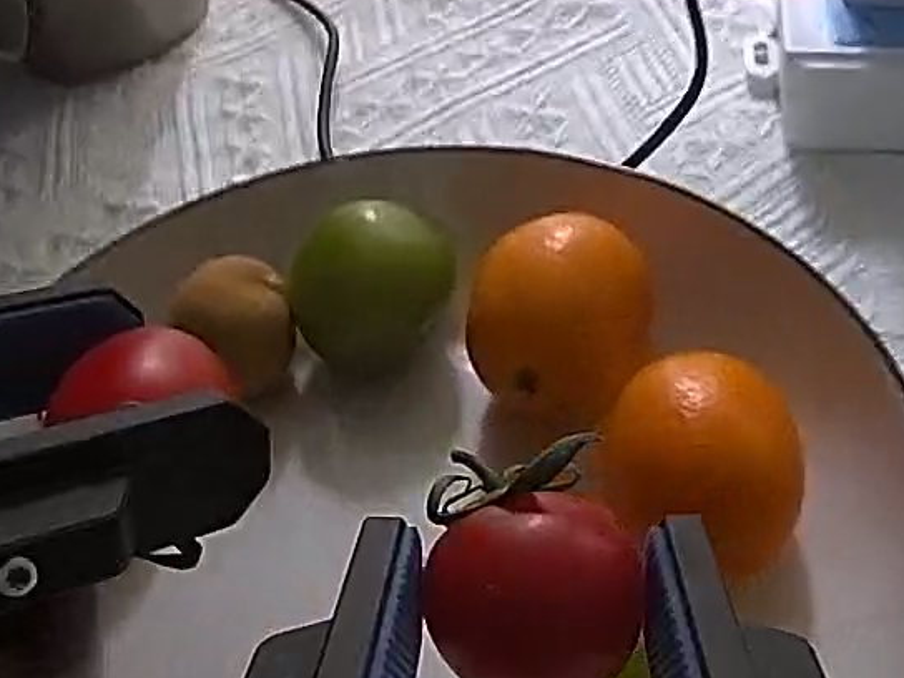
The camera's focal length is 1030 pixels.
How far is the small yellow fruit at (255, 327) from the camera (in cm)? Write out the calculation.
Physical size ≈ 2.6 cm
Opposite edges: (193, 269), (291, 361)
Size in the image = √((291 - 193)² + (361 - 269)²) = 134 px
Distance = focal length × physical size / size in the image = 1030 × 2.6 / 134 = 20.0 cm
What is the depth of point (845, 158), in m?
0.238
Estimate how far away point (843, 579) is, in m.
0.144
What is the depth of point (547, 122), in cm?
26.2
